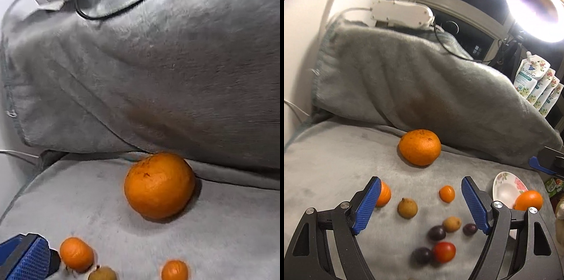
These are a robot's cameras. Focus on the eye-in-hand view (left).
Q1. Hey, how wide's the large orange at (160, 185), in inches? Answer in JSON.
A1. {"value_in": 2.8}

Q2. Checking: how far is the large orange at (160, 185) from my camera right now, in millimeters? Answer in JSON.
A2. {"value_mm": 275}

